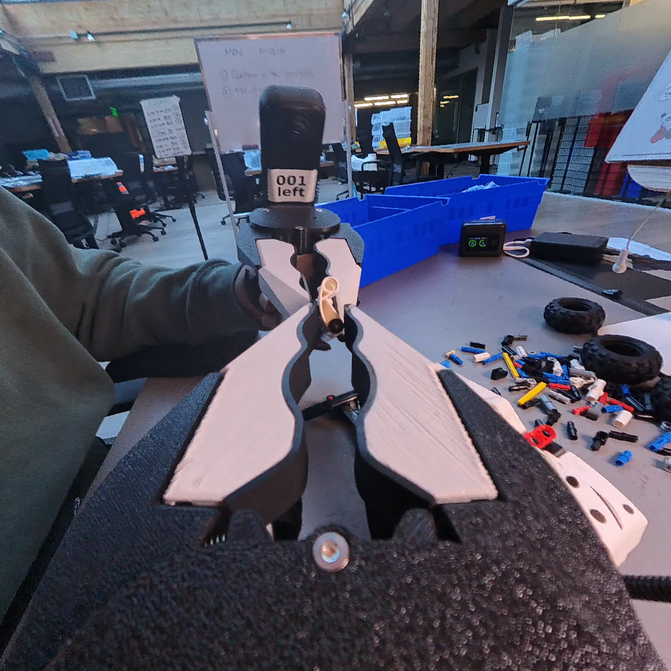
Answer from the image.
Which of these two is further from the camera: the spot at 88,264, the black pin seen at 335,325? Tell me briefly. That would be the spot at 88,264.
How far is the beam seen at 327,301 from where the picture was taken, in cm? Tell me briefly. That's 14.0 cm.
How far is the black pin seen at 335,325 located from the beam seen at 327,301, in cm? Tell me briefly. Somewhere around 1.1 cm.
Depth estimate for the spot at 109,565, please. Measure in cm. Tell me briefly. Around 5.3 cm.
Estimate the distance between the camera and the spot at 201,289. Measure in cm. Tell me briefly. 34.6 cm from the camera.
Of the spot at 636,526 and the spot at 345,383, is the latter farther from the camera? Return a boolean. True
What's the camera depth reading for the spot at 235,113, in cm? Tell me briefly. Its depth is about 217.8 cm.
